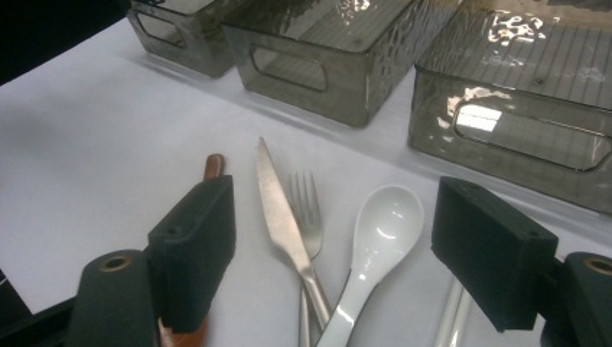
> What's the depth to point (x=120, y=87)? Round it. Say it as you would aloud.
Thirty-nine centimetres
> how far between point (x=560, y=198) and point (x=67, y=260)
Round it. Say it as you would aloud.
Thirty-six centimetres
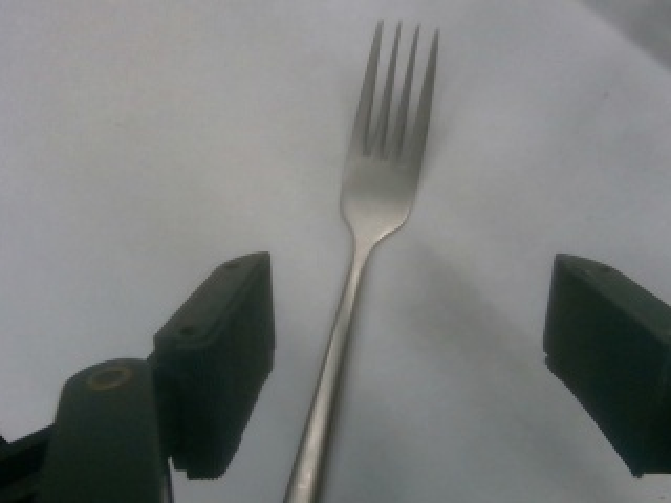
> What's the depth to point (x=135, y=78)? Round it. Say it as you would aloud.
Sixteen centimetres
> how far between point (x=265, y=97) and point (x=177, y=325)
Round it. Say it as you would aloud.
Eleven centimetres
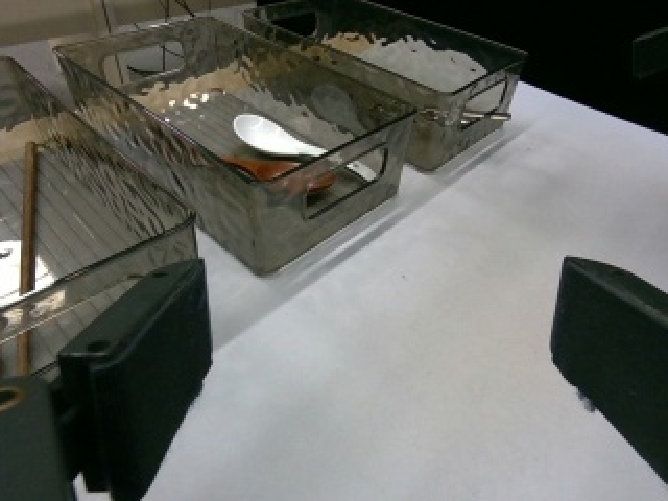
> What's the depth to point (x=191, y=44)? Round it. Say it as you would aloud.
Forty-five centimetres
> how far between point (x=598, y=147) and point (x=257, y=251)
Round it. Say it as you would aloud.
Thirty-nine centimetres
